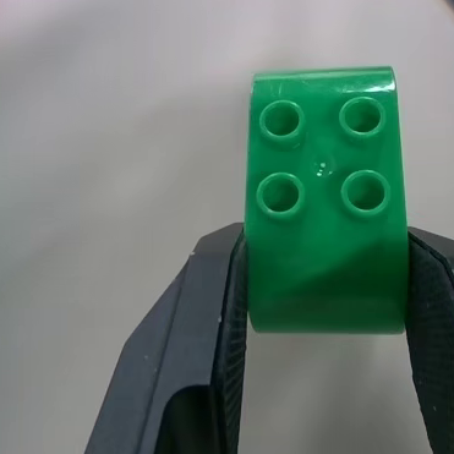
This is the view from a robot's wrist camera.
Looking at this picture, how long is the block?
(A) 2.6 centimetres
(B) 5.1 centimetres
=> B
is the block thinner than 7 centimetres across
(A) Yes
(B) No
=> A
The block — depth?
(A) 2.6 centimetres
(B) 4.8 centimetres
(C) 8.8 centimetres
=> C
